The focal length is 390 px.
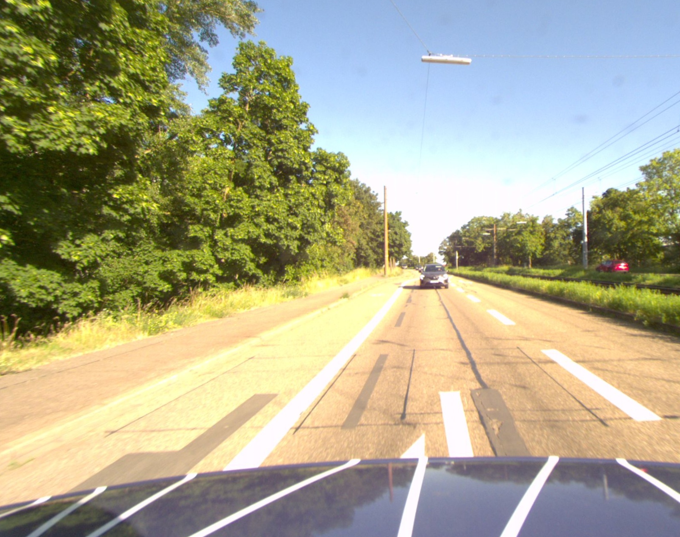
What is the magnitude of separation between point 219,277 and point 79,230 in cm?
854

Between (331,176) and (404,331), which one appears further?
(331,176)

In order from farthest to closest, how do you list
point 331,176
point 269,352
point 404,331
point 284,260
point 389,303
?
point 284,260 > point 331,176 > point 389,303 > point 404,331 > point 269,352

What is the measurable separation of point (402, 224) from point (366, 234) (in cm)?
664

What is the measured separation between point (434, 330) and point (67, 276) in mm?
9773

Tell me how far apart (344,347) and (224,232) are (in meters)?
11.3

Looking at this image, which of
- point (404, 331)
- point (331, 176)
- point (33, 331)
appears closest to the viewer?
point (404, 331)

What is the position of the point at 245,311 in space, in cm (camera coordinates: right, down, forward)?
(-316, 151, 1468)

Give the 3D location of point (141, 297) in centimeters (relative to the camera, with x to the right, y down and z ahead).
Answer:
(-1007, 149, 2309)

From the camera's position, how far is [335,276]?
36.2 meters

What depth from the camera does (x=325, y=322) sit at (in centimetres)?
1217

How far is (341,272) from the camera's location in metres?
40.0

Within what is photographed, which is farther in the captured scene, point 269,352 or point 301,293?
point 301,293

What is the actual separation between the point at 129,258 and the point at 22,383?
17.3 m

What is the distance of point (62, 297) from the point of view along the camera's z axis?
11530 mm

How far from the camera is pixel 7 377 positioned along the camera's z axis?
6984mm

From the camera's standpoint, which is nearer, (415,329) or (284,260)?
(415,329)

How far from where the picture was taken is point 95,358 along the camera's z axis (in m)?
8.57

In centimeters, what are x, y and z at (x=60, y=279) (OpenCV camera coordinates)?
(-680, 26, 1147)

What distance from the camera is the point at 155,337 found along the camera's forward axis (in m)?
10.0

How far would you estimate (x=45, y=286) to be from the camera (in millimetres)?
10743

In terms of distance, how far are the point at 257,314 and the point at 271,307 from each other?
6.84 ft

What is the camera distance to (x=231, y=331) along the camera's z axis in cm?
1079
